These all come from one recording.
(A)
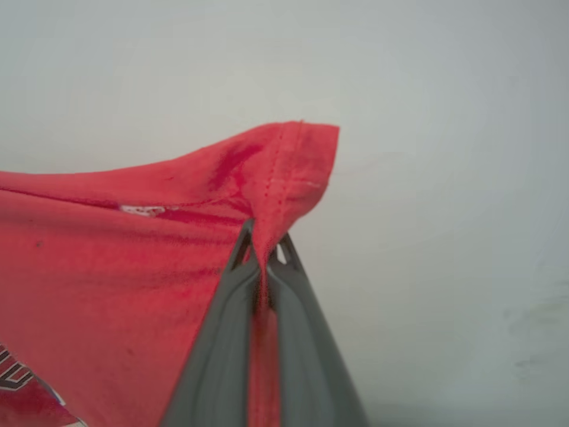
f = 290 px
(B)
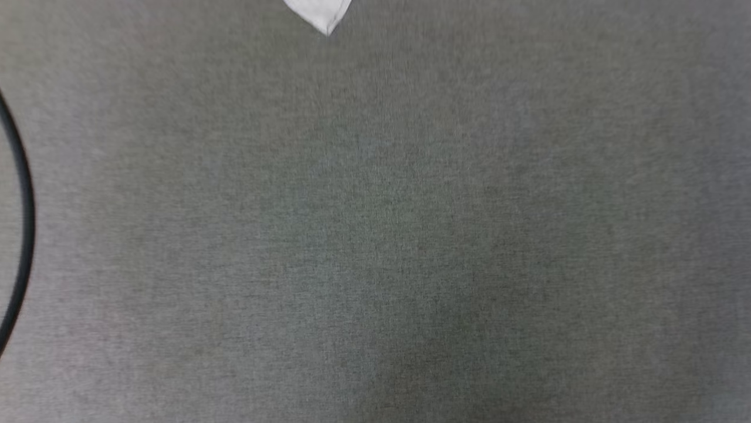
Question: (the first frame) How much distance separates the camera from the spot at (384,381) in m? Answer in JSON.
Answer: {"estimate_m": 0.479}

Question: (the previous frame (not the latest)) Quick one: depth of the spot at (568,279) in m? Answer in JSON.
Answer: {"estimate_m": 0.373}

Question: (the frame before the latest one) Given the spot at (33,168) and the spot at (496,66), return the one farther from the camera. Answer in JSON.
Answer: {"estimate": "spot at (33,168)"}

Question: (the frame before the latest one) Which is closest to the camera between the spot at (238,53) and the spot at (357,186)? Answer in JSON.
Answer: {"estimate": "spot at (238,53)"}

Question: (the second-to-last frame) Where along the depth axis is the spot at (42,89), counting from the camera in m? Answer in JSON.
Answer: {"estimate_m": 0.285}

